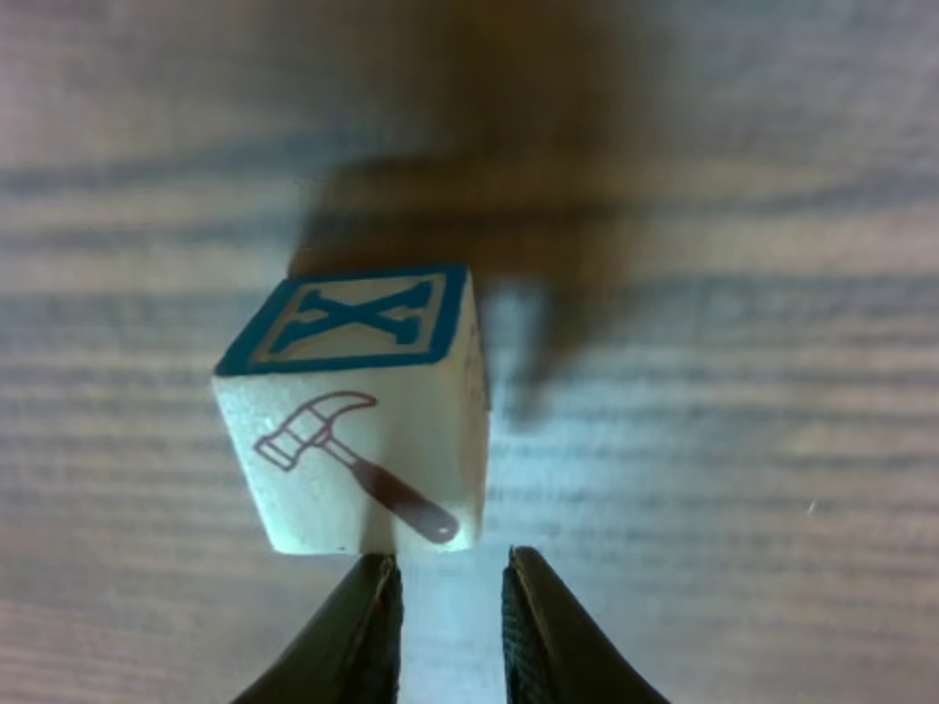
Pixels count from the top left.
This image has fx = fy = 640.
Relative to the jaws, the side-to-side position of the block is 11 millimetres left.
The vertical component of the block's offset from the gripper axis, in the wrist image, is 35 millimetres up.
